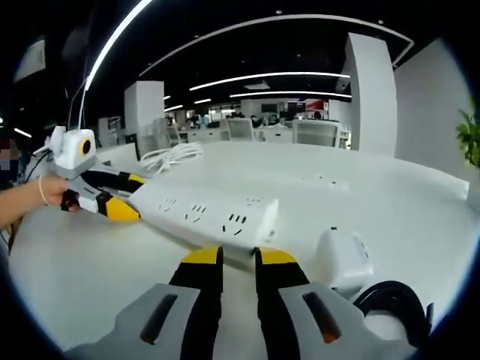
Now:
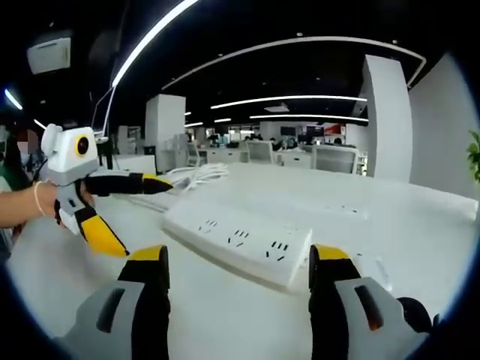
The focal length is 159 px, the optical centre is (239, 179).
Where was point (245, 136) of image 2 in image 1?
[226, 115]
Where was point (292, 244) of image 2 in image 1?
[251, 216]
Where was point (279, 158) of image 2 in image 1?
[261, 134]
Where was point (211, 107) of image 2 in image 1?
[189, 89]
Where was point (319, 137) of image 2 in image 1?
[302, 113]
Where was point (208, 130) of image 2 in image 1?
[188, 112]
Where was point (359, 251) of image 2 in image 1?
[334, 224]
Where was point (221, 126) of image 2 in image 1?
[201, 107]
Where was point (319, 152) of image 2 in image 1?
[301, 127]
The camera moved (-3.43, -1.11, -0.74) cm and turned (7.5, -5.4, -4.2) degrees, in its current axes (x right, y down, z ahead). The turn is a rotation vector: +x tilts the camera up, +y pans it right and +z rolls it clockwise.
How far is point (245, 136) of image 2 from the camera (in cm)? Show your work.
Match in image 1: (226, 115)
Lens distortion: small
Without the rotation = (226, 115) rotated by (-7.5, 5.4, 4.2) degrees = (245, 138)
Shift in y = 138 - 136 = 2 px, too small to triangulate
Depth ≈ 489.4 cm
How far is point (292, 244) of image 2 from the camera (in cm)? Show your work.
Match in image 1: (251, 216)
Lens distortion: too large to triangulate
Depth ≈ 15.2 cm
